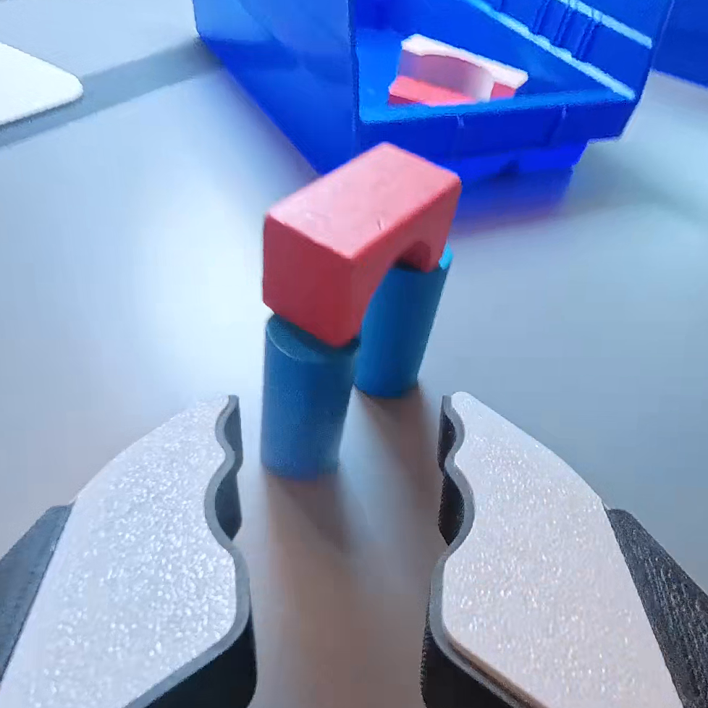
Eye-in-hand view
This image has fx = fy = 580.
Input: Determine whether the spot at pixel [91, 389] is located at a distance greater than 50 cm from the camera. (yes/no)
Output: No
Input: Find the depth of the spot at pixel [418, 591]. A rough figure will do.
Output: Around 18 cm
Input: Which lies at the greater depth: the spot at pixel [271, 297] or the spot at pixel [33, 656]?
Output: The spot at pixel [271, 297]
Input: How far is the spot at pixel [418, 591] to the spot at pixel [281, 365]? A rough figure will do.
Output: Around 9 cm
